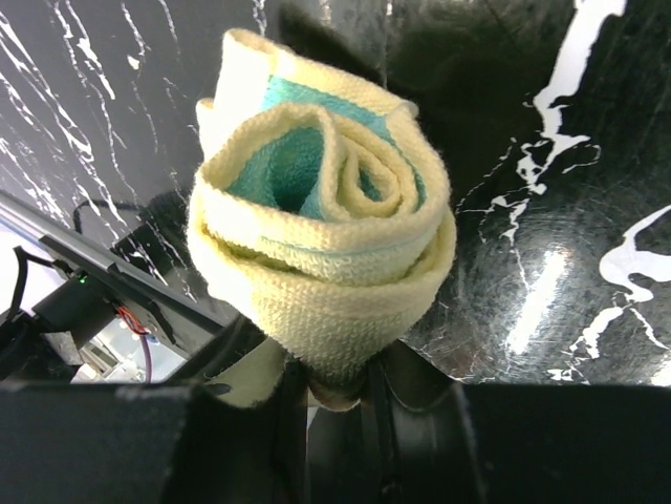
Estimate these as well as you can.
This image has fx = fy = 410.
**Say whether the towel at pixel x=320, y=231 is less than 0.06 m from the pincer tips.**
Nope.

